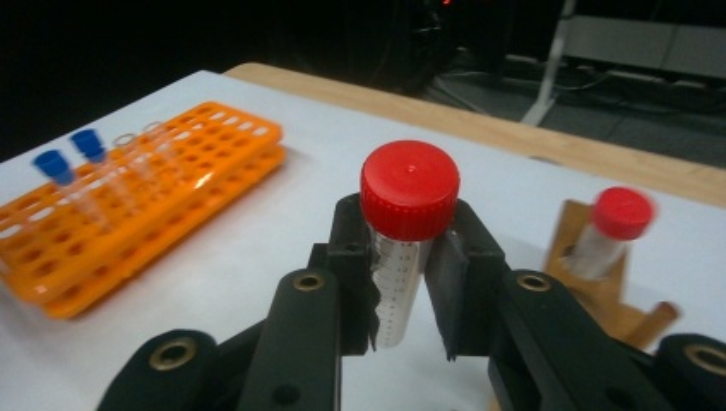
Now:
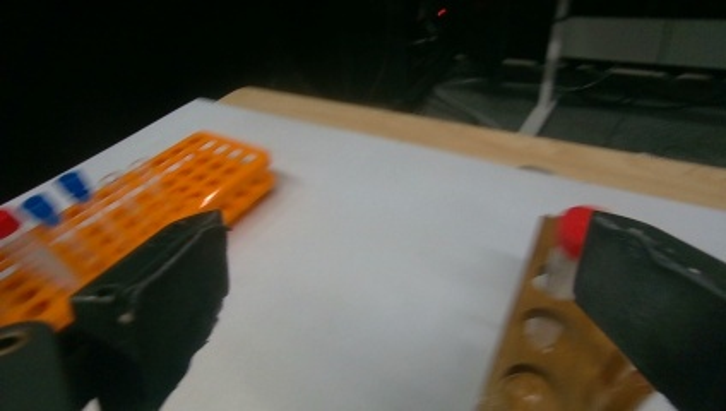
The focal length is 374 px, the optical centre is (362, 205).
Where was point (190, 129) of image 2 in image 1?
[197, 99]
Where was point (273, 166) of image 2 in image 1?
[283, 141]
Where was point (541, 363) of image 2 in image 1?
hidden
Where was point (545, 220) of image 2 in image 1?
[569, 204]
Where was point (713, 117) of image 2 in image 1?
[705, 125]
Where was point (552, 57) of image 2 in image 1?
[554, 54]
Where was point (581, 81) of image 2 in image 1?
[580, 81]
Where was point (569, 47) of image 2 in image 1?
[572, 46]
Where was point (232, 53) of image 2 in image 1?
[233, 28]
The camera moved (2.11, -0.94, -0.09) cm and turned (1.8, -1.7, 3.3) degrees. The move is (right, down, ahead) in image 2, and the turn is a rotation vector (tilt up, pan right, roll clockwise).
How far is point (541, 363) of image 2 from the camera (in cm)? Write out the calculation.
In image 1: hidden, so can't triangulate
Depth ≈ 15.0 cm
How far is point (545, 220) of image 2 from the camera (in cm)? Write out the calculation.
In image 1: (569, 204)
Lens distortion: small
Corrected for the turn = (569, 204) rotated by (-1.8, 1.7, -3.3) degrees = (584, 203)
Parallax in x = 584 - 545 = 39 px
Pixels from centre = 584 - 362 = 222 px
Depth = (focal length * move right - pixels from centre * move ahead) / parallax = (374 * 2.11 - 222 * (-0.09)) / 39 = (789.14 - (-19.98)) / 39 = 809.12 / 39 = 20.7 cm
